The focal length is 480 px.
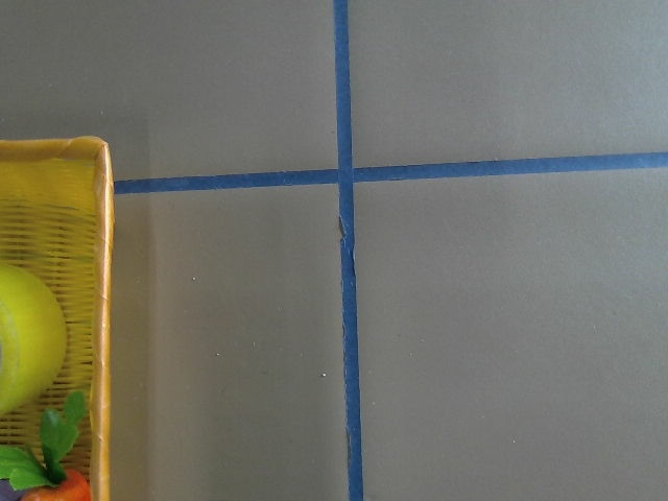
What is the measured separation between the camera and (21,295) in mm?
323

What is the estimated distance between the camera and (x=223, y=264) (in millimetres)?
351

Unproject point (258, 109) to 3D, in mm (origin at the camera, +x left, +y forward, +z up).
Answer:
(56, 353, 102)

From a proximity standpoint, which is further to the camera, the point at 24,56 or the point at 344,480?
the point at 24,56

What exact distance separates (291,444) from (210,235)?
161 millimetres

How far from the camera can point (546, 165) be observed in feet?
1.103

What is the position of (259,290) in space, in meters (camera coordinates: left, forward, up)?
(0.055, 0.349, -0.030)

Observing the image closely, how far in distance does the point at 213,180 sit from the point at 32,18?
0.192 metres

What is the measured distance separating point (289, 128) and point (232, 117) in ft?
0.143

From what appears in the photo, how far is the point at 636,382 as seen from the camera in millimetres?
328

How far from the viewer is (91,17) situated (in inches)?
14.37

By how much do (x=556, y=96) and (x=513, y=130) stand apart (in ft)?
0.126

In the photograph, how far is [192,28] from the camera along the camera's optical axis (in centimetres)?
35.8

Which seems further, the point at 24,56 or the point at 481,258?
the point at 24,56

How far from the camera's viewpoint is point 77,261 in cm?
35.3

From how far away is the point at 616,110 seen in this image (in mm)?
333

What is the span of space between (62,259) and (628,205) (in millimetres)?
405

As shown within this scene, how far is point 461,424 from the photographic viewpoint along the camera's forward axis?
0.336 meters

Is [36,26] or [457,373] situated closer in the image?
[457,373]

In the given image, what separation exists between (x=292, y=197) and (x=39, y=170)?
0.166m

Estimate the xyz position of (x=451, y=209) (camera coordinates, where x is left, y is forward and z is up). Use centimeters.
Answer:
(-8.2, 34.0, 2.8)
